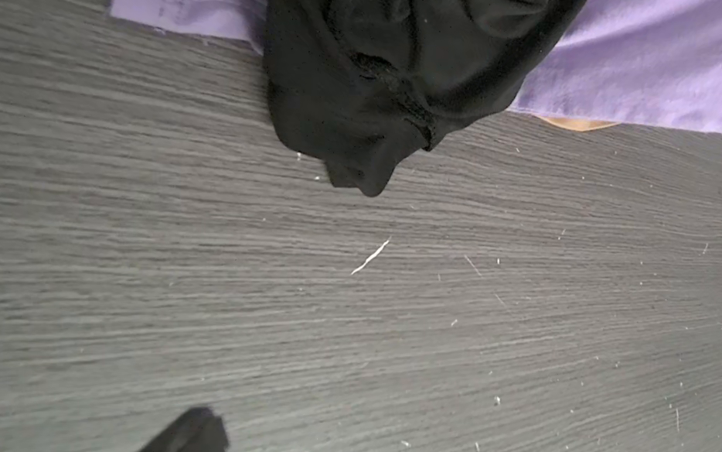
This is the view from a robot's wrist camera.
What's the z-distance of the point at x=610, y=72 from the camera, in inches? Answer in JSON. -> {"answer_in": 8.4}
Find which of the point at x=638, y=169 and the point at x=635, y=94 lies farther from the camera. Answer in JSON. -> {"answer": "point at x=638, y=169"}
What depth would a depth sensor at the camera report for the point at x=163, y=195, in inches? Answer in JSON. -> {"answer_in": 8.2}
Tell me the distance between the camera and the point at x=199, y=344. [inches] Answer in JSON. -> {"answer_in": 8.5}
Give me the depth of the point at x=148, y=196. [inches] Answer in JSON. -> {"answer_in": 8.1}
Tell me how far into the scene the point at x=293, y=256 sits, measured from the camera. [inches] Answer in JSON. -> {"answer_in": 9.2}
